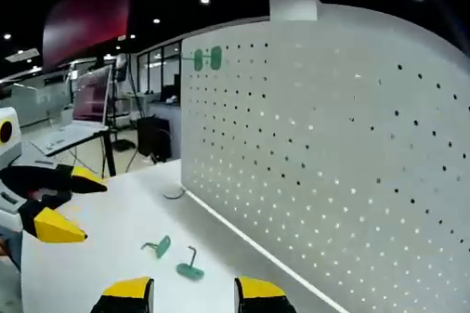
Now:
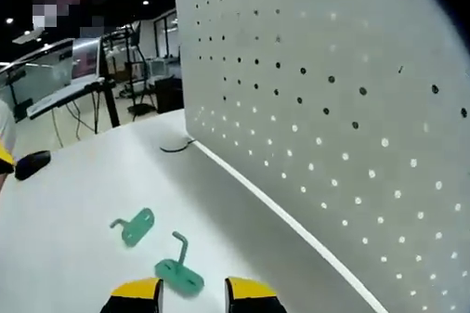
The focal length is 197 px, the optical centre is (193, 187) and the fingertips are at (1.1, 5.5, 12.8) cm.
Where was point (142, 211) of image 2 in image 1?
[165, 237]
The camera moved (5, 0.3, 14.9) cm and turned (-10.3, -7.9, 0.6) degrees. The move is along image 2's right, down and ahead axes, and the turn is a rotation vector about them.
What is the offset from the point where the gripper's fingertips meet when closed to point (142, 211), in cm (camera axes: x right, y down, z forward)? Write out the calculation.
Same point in image 1: (165, 237)
Lens distortion: small
Without the rotation = (165, 237) rotated by (10.3, 7.9, -0.6) degrees = (193, 200)
Parallax in x = 193 − 142 = 51 px
Pixels from centre = 193 − 193 = 0 px
Depth = (focal length × move right − pixels from centre × move ahead) ÷ parallax = (197 × 5 − 0 × 14.9) ÷ 51 = (985 − 0) ÷ 51 = 985 ÷ 51 = 19.3 cm
Right of the camera ≈ -5.2 cm
Down from the camera ≈ 2.4 cm
From the fingertips = (right, down, depth) − fingertips = (-5.2, 2.4, 19.3) − (1.1, 5.5, 12.8) = (-6.3, -3.1, 6.5) cm
Between the fingers? no
